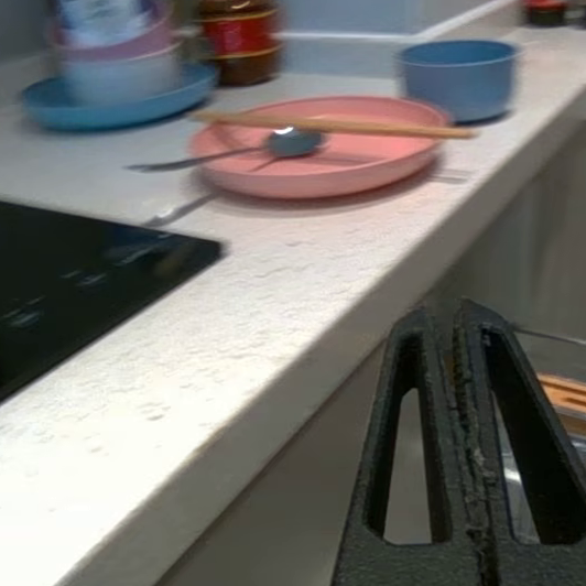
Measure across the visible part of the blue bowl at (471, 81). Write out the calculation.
True size ≈ 9.5 cm
Endpoints: (403, 81), (513, 81)
Size in the image = 513 − 403 = 110 px
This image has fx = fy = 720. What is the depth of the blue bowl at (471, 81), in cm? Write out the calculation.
Distance from the camera = focal length × true size ÷ size in the image = 720 × 9.5 ÷ 110 = 62.2 cm
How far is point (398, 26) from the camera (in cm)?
76.4
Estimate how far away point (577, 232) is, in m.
0.84
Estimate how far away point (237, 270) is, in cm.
39.7
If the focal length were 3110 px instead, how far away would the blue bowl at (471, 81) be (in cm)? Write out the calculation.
Distance from the camera = focal length × true size ÷ size in the image = 3110 × 9.5 ÷ 110 = 268.6 cm
